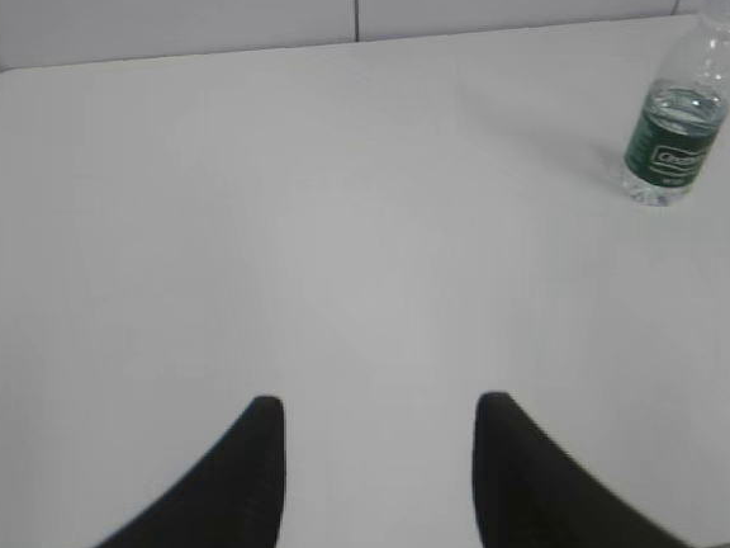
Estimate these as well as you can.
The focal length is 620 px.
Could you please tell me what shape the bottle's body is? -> Roughly cylindrical.
Please identify which of the surface at (327, 81) and the cestbon bottle located at (679, 126) is nearest the camera. Reply in plain English. -> Of the surface at (327, 81) and the cestbon bottle located at (679, 126), the one in front from the camera's view is the cestbon bottle located at (679, 126).
What's the 3D distance the surface at (327, 81) to the cestbon bottle located at (679, 126)? Reply in plain English. -> The estimated distance from the cestbon bottle located at (679, 126) to the surface at (327, 81) is 0.349 m.
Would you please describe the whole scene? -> A clear plastic bottle with a green label stands near the upper right corner of a plain white tabletop. Two dark gripper fingers reach in from the bottom edge of the photo, and the rest of the tabletop is empty.
How far away from the viewer does the surface at (165, 250) sit? Reply in plain English. -> The surface at (165, 250) has a depth from the camera of 0.498 m.
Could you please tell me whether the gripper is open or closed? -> It is open.
